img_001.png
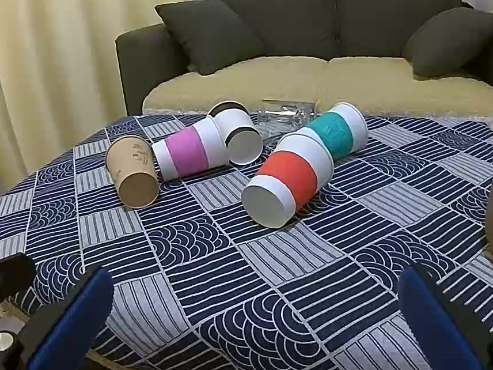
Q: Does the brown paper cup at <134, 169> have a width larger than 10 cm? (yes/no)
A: no
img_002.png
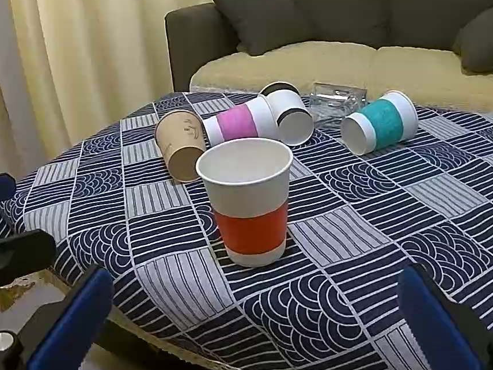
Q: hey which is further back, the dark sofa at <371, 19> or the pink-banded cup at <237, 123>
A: dark sofa
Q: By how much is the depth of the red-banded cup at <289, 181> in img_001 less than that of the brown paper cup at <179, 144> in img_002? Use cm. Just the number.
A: 6.9
